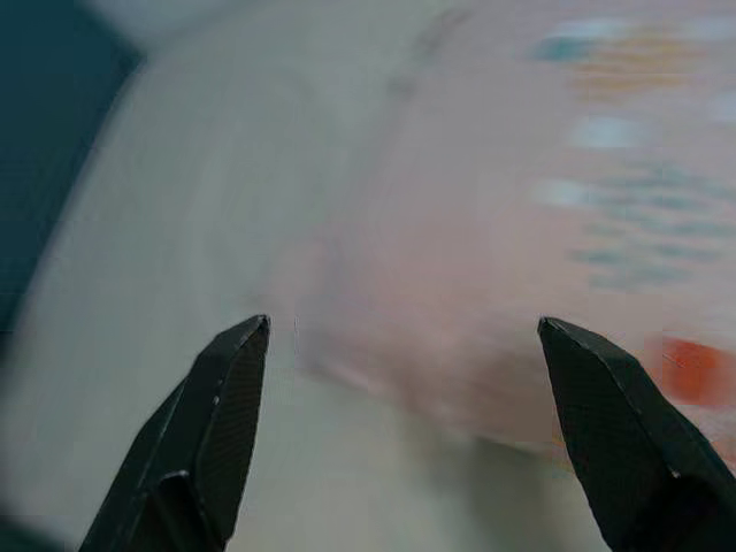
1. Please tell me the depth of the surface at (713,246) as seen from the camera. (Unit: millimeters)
175
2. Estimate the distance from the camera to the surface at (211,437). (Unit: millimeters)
72
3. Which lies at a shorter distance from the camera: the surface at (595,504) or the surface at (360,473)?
surface at (595,504)
